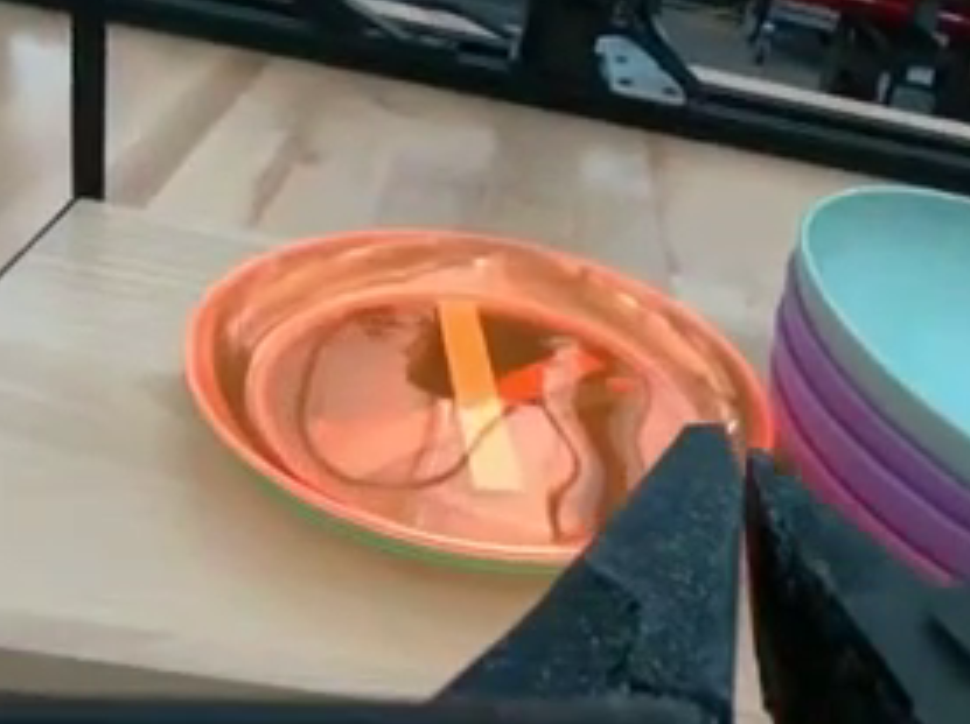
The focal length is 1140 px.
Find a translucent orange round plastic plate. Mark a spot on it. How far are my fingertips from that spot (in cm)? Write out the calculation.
Where the fingertips would meet: pixel (722, 466), depth: about 10.9 cm
Translucent orange round plastic plate: pixel (453, 382), depth: about 31.9 cm
Ahead = object depth - fingertip depth = 31.9 - 10.9 = 21.0 cm
Right of the fingertips: about -5.5 cm
Down from the fingertips: about 1.2 cm
Distance = sqrt(ahead^2 + right^2 + down^2) = sqrt(21.0^2 + (-5.5)^2 + 1.2^2) = 21.7 cm
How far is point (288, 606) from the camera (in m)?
0.237
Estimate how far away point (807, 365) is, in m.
0.289
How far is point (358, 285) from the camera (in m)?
0.346
